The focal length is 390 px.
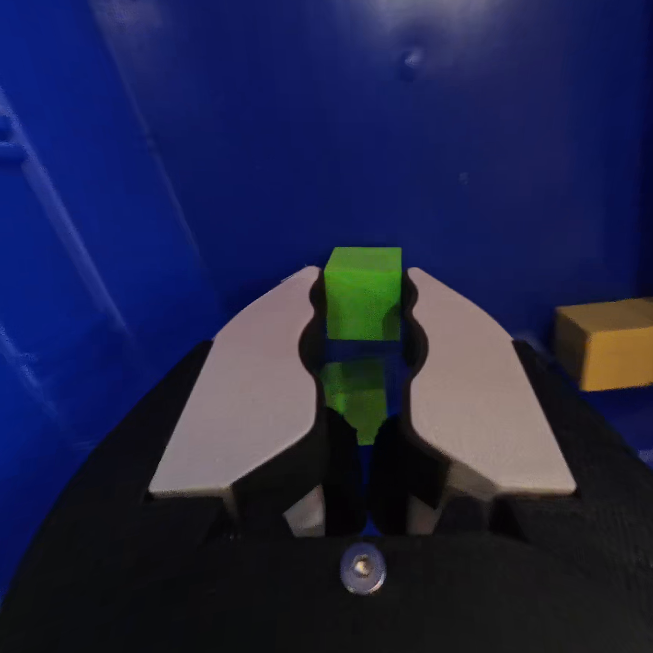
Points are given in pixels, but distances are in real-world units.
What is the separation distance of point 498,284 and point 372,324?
2.35 inches

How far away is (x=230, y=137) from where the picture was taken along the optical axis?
5.25 inches

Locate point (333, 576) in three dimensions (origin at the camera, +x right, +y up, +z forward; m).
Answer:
(0.001, -0.031, 0.051)

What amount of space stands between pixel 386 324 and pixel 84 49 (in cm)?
12.1

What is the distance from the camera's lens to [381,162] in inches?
5.22

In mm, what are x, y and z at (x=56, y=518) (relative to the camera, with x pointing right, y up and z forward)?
(-40, -29, 65)

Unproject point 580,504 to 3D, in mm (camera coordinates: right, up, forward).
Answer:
(40, -27, 58)

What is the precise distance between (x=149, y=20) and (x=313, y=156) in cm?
6.3

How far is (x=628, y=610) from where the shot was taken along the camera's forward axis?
4.4cm

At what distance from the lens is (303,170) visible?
0.136 meters

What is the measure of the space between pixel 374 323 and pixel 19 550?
9.6cm

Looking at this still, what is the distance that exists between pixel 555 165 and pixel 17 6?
160 millimetres

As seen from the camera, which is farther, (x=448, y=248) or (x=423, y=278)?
(x=448, y=248)

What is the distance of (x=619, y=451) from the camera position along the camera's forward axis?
0.064m

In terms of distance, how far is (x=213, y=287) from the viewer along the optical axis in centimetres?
15.7

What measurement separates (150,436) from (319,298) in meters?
0.058

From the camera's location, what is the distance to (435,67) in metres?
0.118

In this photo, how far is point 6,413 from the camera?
3.25 inches

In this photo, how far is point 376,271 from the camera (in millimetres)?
120
